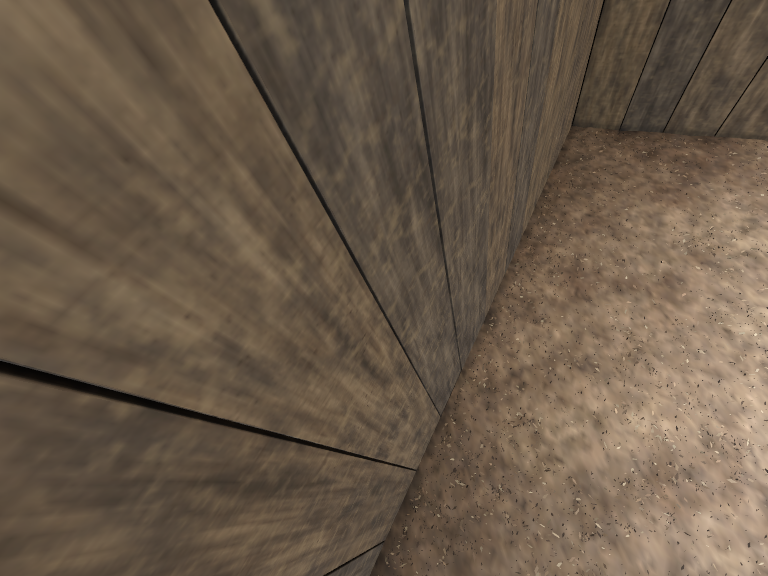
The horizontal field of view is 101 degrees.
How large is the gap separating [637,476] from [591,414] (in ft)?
0.557

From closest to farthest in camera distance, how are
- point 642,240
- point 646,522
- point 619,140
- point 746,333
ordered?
point 646,522 < point 746,333 < point 642,240 < point 619,140

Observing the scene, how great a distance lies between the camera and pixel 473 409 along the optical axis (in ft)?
3.352

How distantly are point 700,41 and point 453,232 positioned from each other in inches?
56.26

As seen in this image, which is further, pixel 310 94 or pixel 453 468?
pixel 453 468

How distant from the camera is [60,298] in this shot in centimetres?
13.7

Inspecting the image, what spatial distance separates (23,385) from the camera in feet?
0.443

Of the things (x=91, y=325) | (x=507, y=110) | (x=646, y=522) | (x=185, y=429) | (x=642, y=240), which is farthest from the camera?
(x=642, y=240)

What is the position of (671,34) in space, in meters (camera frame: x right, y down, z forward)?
(1.064, -0.938, 1.163)

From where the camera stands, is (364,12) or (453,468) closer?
(364,12)

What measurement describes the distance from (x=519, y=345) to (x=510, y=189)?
21.35 inches

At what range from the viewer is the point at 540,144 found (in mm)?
1007

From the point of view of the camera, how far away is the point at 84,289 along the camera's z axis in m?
0.143

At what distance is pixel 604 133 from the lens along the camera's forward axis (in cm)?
150.6

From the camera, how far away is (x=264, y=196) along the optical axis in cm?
20.7

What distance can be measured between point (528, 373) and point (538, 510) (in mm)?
375

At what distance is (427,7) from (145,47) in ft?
0.851

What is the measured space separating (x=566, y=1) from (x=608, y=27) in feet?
2.594

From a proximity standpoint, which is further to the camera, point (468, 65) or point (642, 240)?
point (642, 240)

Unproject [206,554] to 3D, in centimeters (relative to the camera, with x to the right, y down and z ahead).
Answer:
(-15.2, 22.9, 27.0)

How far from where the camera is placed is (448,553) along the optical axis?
2.797 ft

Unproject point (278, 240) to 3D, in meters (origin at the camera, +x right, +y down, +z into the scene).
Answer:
(-0.077, -0.035, 0.228)

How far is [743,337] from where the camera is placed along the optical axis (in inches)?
37.05
